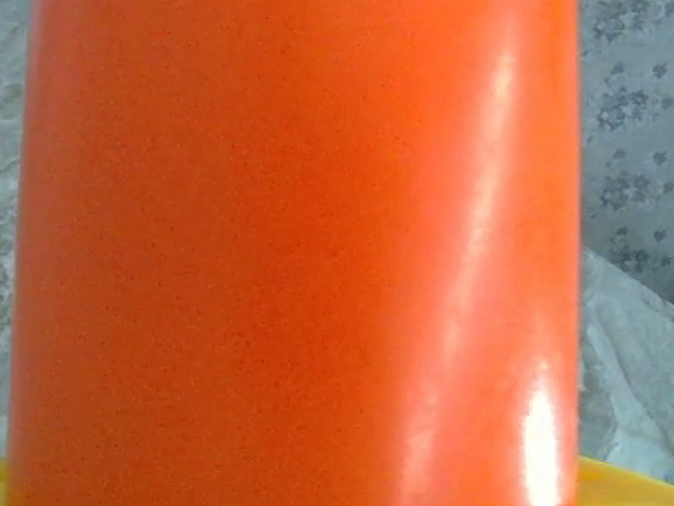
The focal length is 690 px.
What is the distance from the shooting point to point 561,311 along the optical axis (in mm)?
60

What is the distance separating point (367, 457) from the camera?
51 mm

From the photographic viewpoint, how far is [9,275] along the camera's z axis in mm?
376

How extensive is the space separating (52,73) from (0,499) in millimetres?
44

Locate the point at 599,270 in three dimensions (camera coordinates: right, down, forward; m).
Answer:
(0.237, 0.015, 0.656)

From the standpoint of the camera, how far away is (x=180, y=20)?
4.9 centimetres

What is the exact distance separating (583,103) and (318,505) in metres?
0.671

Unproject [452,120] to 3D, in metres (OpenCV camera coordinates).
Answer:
(0.008, -0.010, 0.052)

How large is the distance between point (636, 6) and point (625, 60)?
0.049 m

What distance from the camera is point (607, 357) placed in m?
0.583

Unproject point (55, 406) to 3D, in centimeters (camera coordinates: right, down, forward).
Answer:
(-2.2, 1.2, 5.3)

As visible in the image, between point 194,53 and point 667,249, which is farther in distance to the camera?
point 667,249

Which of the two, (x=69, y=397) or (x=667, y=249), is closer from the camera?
(x=69, y=397)

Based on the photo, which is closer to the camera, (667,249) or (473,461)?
(473,461)

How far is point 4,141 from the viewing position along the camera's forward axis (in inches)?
16.83

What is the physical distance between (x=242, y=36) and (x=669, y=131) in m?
0.683

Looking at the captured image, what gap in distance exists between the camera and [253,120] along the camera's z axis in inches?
1.91

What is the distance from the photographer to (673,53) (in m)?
0.611

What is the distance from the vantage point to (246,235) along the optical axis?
0.049m
